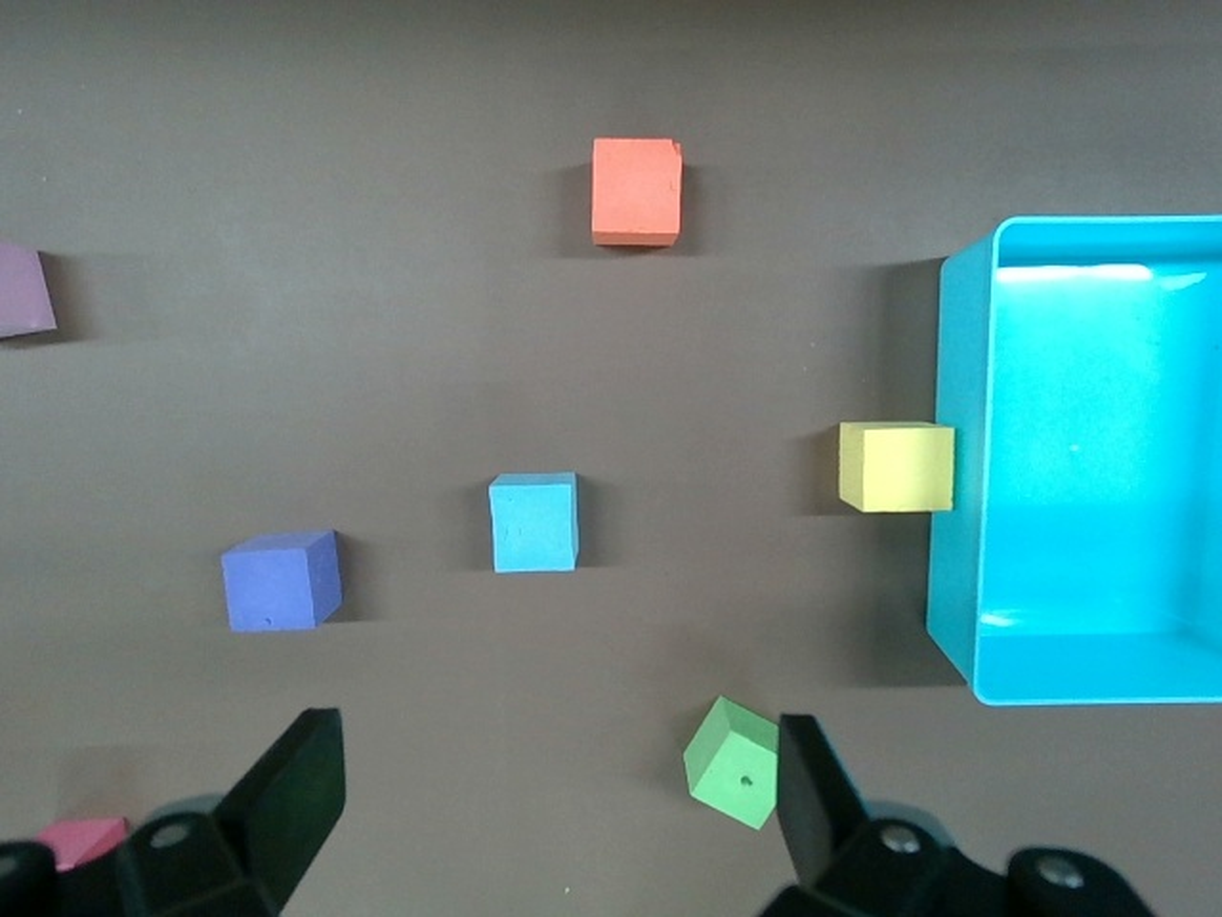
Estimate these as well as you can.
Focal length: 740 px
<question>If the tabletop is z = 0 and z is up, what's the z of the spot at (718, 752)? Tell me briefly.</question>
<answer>It's 5.8 centimetres up.</answer>
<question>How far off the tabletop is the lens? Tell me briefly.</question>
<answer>The camera is at 57.3 centimetres.</answer>
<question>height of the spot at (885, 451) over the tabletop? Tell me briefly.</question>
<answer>Its height is 5.9 centimetres.</answer>
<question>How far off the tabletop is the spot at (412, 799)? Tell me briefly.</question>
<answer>Its height is 0.0 centimetres.</answer>
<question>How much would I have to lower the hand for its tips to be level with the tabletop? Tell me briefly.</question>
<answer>I'd estimate 41.9 centimetres.</answer>
